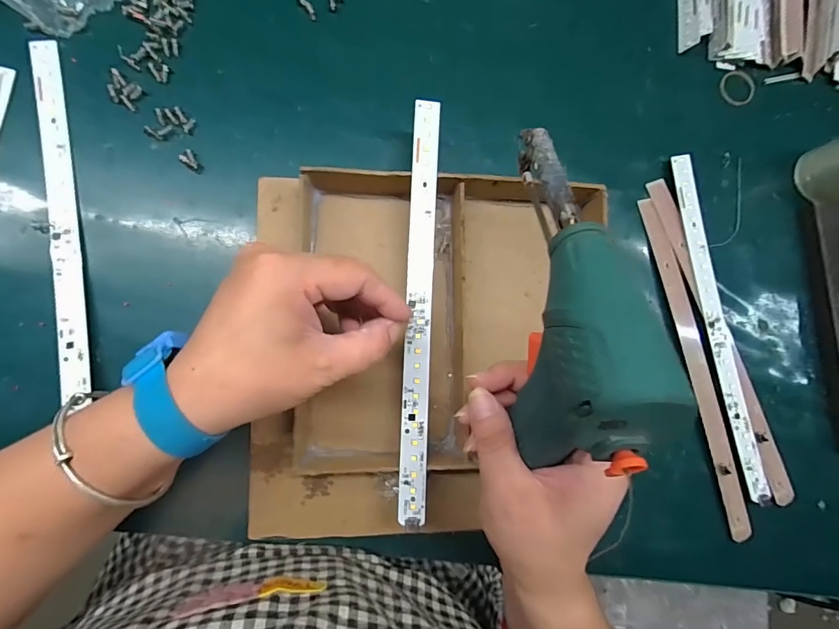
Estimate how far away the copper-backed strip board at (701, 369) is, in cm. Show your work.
Edges: (648, 198), (745, 541)
Real size: about 28.9 cm
Apparent size = sqrt((745 - 648)^2 + (541 - 198)^2) = 356 px
Focal length: about 430 px
Distance from the camera = focal length * real size / apparent size = 430 * 28.9 / 356 = 34.9 cm
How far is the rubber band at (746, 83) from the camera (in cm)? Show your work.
Edges: (718, 88), (756, 88)
Real size: about 3.4 cm
Apparent size = 756 - 718 = 38 px
Distance from the camera = focal length * real size / apparent size = 430 * 3.4 / 38 = 38.5 cm
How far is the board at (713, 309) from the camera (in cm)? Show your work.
Edges: (677, 155), (762, 506)
Real size: about 29.3 cm
Apparent size = sqrt((762 - 677)^2 + (506 - 155)^2) = 361 px
Distance from the camera = focal length * real size / apparent size = 430 * 29.3 / 361 = 34.9 cm
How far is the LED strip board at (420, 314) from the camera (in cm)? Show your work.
Edges: (425, 99), (409, 529)
Real size: about 29.1 cm
Apparent size = sqrt((425 - 409)^2 + (529 - 99)^2) = 430 px
Distance from the camera = focal length * real size / apparent size = 430 * 29.1 / 430 = 29.1 cm
